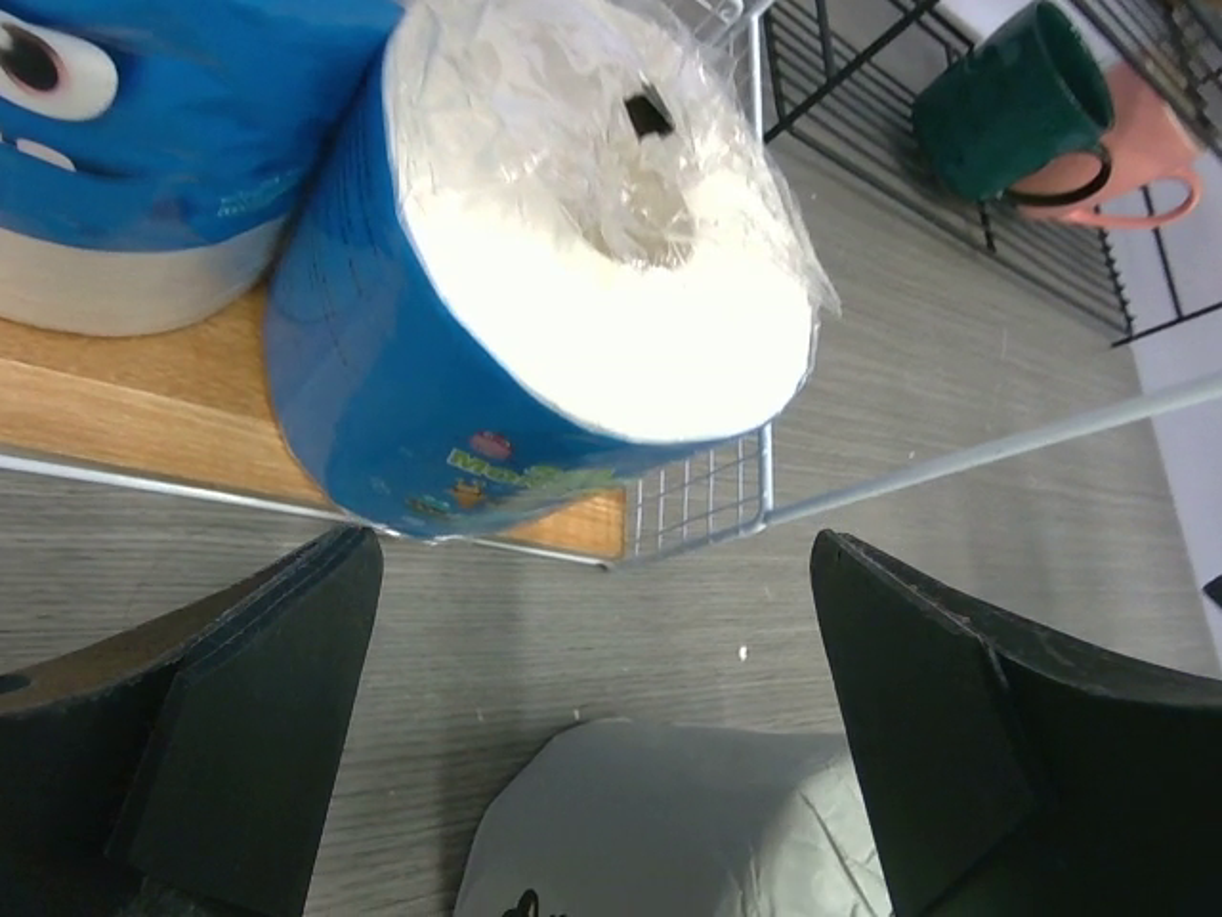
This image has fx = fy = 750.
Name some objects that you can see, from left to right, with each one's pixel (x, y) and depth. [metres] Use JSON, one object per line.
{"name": "blue paper towel roll", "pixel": [153, 157], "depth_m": 0.125}
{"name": "blue paper towel roll", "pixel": [545, 256], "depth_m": 0.137}
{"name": "white plastic-wrapped roll", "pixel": [611, 818], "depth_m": 0.176}
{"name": "black wire rack", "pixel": [835, 96], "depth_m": 0.454}
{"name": "green mug", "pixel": [1033, 92], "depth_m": 0.417}
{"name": "pink mug", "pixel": [1146, 142], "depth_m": 0.460}

